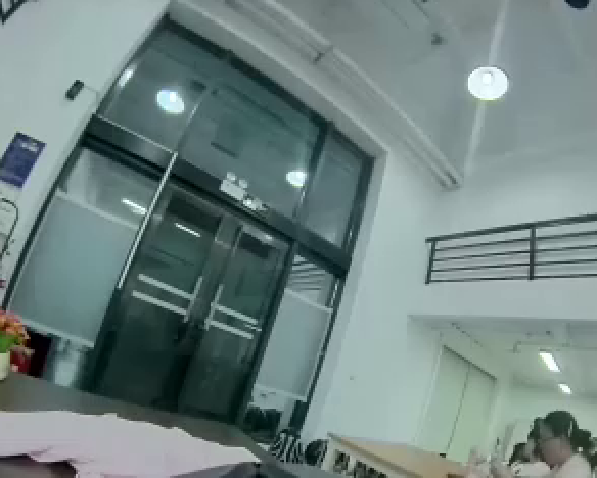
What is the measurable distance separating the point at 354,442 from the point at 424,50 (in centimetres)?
507.0

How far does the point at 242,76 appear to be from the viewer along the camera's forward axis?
3.92 m

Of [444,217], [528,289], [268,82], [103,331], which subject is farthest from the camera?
[444,217]

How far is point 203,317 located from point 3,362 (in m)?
2.47

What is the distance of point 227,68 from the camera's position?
3.81 metres

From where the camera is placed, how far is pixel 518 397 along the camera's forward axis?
610.5 centimetres

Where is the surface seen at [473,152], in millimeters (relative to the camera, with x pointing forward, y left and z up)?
(4975, -2873, 1505)

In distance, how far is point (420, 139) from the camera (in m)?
4.62

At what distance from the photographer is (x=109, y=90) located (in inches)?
112.52

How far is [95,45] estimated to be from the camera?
2.53m

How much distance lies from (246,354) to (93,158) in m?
2.60

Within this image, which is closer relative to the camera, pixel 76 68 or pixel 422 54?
pixel 76 68

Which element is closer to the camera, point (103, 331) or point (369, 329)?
point (103, 331)

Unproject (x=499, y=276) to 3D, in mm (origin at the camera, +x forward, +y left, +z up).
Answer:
(3803, -2656, -390)

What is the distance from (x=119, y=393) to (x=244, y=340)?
1.42 meters

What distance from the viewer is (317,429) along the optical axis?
3190 mm

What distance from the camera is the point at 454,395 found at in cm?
521.9

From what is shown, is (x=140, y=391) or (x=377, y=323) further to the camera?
(x=377, y=323)

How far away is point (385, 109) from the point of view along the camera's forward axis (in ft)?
14.25

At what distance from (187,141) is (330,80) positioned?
7.156 ft

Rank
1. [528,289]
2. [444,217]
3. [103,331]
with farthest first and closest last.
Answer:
[444,217], [528,289], [103,331]

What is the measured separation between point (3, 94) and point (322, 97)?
3604 mm

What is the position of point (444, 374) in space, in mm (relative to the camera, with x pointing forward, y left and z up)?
(5033, -2704, -2310)
